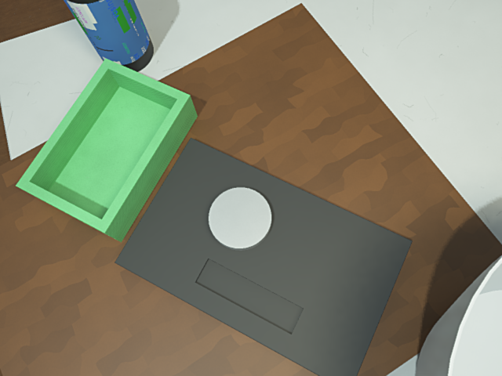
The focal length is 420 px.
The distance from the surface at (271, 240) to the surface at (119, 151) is 5.6 in.
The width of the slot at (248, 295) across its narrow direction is 0.8 in.
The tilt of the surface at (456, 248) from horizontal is 0 degrees.
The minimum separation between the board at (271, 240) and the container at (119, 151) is 0.3 in.
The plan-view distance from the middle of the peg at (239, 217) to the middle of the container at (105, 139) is 4.6 in.
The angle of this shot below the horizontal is 71 degrees.
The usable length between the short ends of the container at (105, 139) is 4.2 in.
